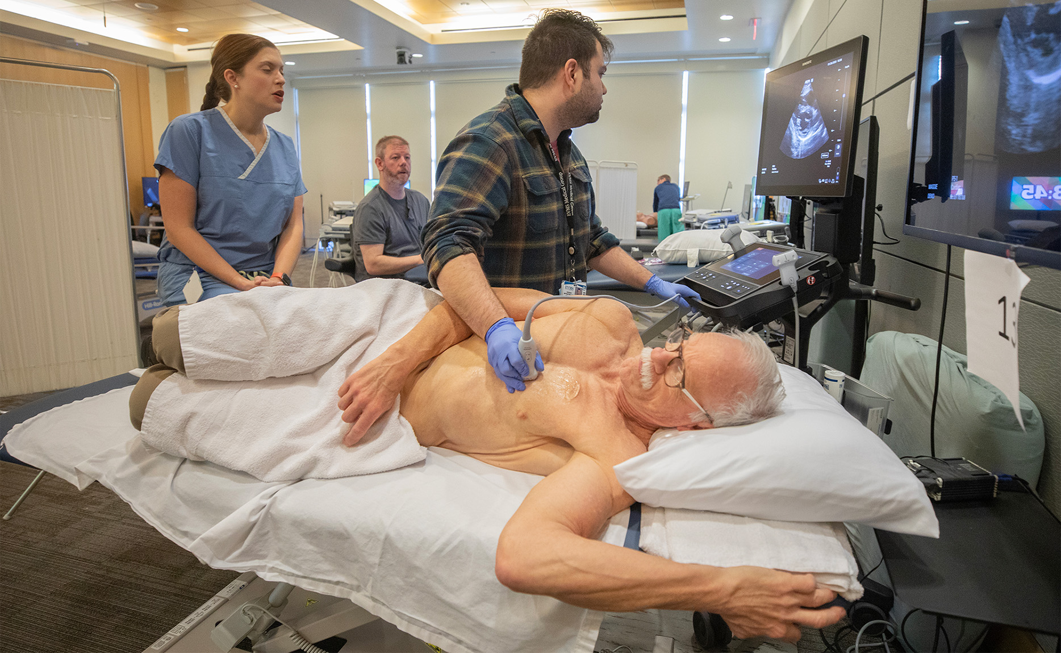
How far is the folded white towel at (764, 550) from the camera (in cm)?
98.3
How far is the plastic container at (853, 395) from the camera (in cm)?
139.2
